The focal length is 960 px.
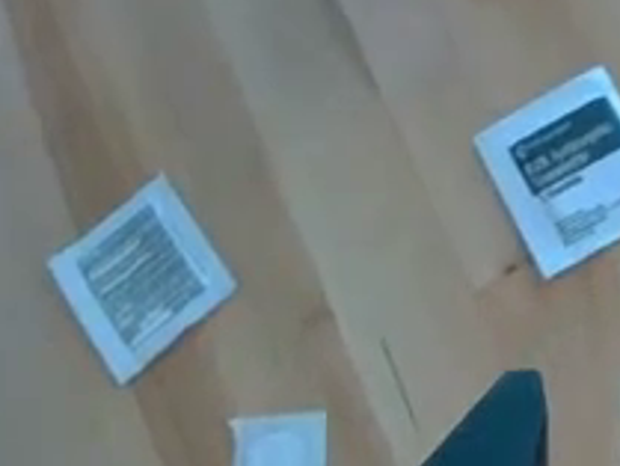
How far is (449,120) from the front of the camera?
0.329 metres

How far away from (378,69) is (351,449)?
0.132 m

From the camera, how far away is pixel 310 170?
34.4 cm

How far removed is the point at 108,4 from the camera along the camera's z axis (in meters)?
0.401

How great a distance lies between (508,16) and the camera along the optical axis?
13.02 inches

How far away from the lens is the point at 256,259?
0.343 m

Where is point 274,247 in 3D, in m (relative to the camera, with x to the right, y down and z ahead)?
(-0.010, 0.005, 0.341)

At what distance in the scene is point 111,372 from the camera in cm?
35.3

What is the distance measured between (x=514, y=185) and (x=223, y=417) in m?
0.123

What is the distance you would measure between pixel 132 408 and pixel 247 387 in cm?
4.3

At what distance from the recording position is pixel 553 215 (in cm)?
30.3

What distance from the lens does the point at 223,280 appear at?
344 millimetres

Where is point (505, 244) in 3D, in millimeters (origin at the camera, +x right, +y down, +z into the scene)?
(64, 4, 308)

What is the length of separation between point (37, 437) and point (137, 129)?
0.115 m

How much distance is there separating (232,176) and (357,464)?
0.370 feet

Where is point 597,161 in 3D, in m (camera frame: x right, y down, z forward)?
(0.093, -0.023, 0.302)

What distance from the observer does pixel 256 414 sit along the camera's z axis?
1.071ft
